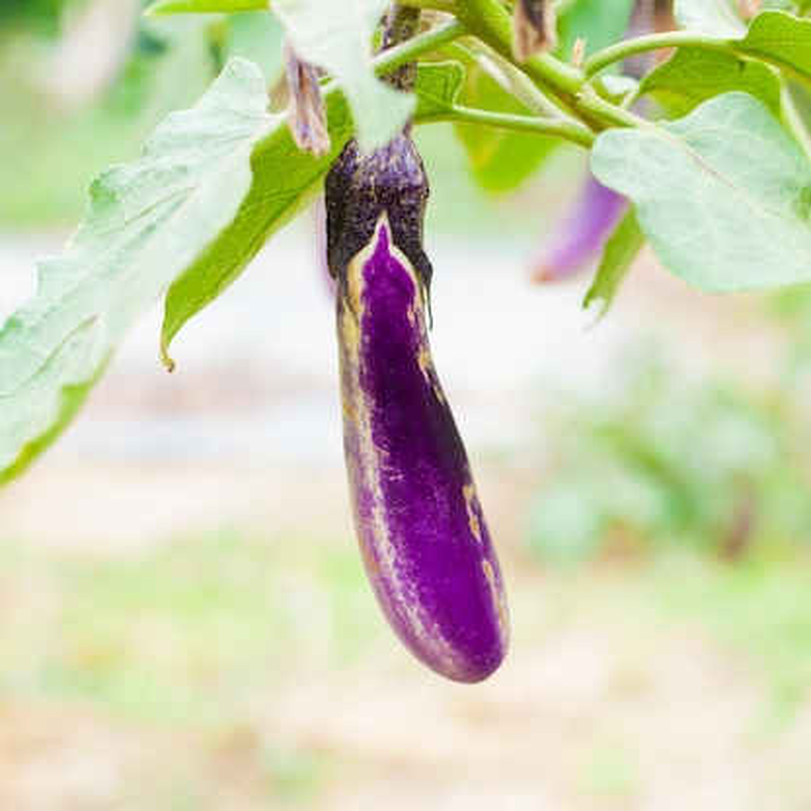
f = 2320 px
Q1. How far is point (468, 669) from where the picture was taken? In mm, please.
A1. 712mm

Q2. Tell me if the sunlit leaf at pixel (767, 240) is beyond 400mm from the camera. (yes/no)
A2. Yes

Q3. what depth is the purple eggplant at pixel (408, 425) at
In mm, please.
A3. 698mm

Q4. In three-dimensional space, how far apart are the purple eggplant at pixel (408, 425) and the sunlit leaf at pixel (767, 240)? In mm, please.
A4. 131mm

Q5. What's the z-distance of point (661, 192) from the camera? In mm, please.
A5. 651mm

